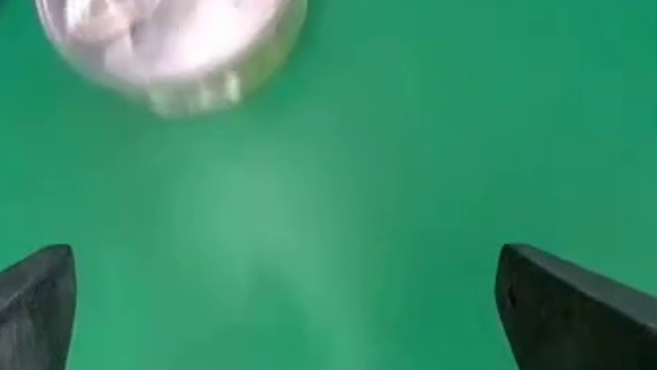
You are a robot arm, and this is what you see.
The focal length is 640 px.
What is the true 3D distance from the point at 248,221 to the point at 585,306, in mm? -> 130 mm
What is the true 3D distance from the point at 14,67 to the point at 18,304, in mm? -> 173 mm
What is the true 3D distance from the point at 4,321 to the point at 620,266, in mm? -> 173 mm
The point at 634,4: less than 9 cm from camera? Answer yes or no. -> no
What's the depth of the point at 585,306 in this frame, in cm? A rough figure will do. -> 9 cm
